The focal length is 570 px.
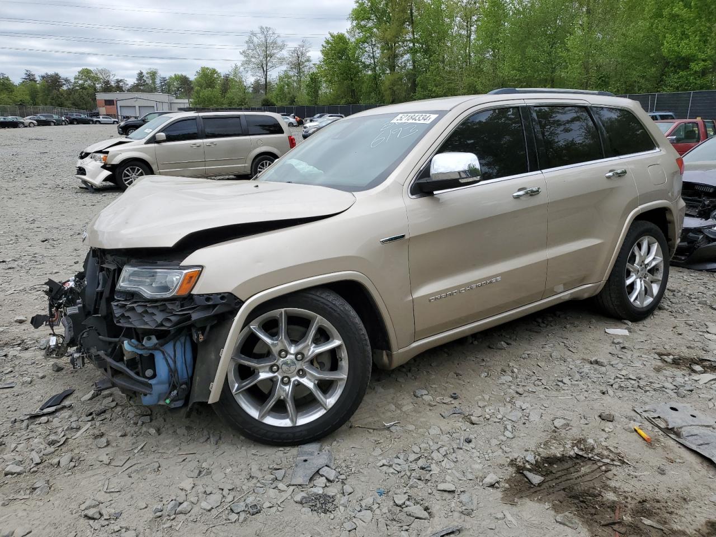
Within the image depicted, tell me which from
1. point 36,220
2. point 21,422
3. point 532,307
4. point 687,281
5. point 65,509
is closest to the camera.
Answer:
point 65,509

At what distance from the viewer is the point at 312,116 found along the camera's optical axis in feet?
216

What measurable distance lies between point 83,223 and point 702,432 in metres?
8.91

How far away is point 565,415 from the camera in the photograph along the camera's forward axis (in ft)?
11.3

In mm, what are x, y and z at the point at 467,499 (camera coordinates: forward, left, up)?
(2707, -523, -1100)

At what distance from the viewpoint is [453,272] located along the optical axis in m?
3.50

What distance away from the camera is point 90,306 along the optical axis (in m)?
3.08

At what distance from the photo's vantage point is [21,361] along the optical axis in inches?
164

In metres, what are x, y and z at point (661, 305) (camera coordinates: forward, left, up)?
(5.34, -2.84, -0.34)

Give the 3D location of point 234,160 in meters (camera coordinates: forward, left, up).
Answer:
(13.46, 2.93, 2.55)

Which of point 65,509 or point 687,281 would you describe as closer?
point 65,509

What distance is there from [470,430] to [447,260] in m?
1.00

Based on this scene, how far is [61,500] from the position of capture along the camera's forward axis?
8.87 ft

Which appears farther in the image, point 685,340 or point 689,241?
point 689,241

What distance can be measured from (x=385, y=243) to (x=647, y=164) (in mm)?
2774

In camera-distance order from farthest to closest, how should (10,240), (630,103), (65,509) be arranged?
(10,240), (630,103), (65,509)

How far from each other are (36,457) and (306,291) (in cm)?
169

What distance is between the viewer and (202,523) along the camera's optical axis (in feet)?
8.41

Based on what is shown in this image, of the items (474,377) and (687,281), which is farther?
(687,281)

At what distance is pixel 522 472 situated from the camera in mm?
2908

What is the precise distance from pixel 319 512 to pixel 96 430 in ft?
4.90

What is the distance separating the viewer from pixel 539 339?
4543mm

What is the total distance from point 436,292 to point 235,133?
36.7ft
